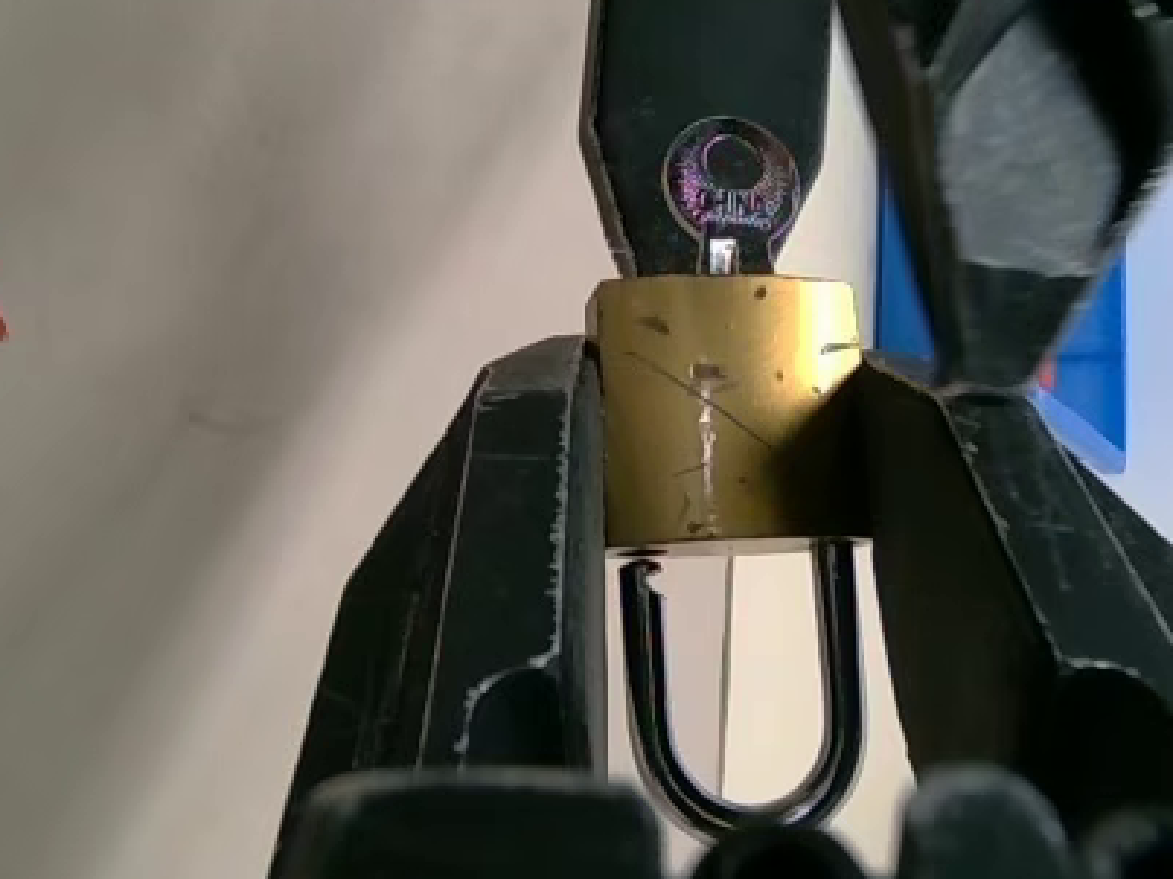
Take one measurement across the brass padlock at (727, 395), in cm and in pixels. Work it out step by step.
True size ≈ 2.3 cm
Endpoints: (721, 277), (735, 539)
Size in pixels = √((735 - 721)² + (539 - 277)²) = 262 px
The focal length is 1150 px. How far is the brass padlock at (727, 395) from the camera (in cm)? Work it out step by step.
Depth = focal length · true size / size in pixels = 1150 · 2.3 / 262 = 10.1 cm
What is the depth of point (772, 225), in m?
0.13
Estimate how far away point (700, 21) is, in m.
0.13
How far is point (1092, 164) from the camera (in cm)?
7.9
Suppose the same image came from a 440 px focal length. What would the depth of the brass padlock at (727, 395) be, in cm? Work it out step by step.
Depth = focal length · true size / size in pixels = 440 · 2.3 / 262 = 3.9 cm
